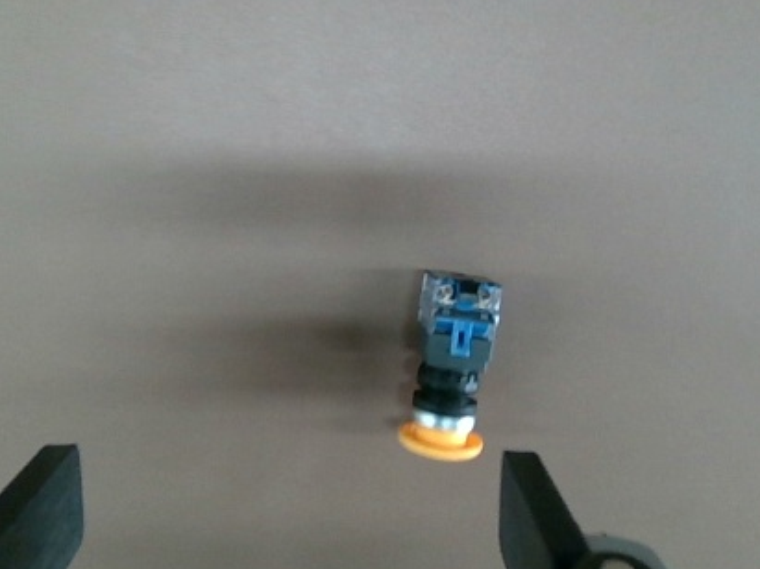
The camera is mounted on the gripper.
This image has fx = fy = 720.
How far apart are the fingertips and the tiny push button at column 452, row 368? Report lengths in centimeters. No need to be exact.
16
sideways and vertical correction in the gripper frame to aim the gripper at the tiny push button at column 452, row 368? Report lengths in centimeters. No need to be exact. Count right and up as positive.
(6, -3)
